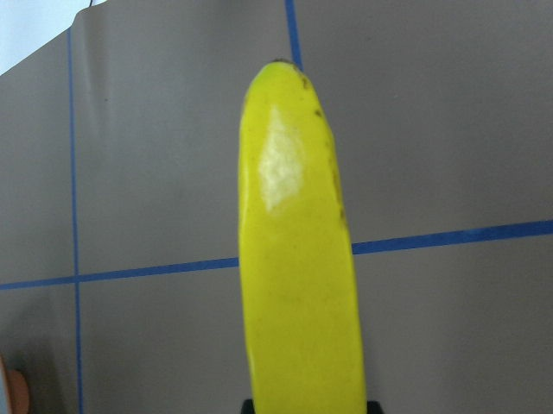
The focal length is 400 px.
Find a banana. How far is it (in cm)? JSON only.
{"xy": [304, 347], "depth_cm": 9.9}
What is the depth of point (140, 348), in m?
0.494
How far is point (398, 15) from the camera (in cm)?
34.6
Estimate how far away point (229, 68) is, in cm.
44.6
